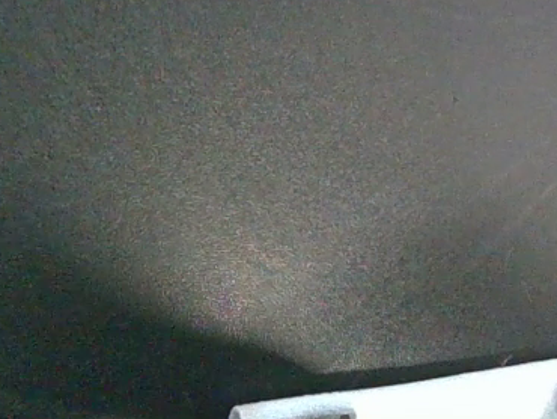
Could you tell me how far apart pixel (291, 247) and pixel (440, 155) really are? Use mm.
roughly 31 millimetres
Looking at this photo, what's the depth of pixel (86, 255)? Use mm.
roughly 73 millimetres
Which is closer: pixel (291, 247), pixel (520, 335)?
pixel (291, 247)
